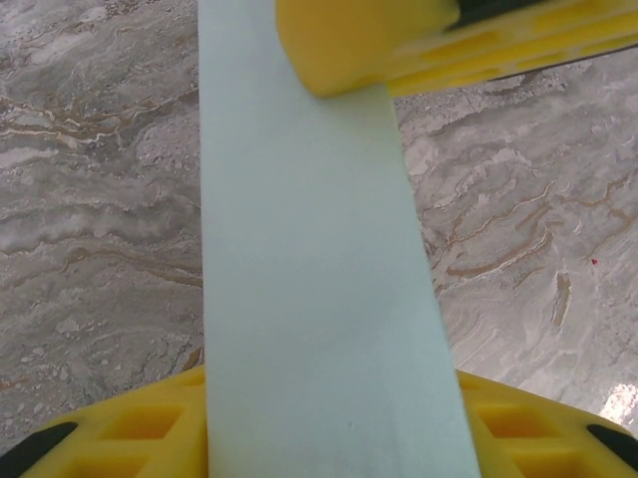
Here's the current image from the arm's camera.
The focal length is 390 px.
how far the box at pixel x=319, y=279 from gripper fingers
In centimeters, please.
The fingertips are 3.9 centimeters from the box at pixel x=319, y=279.
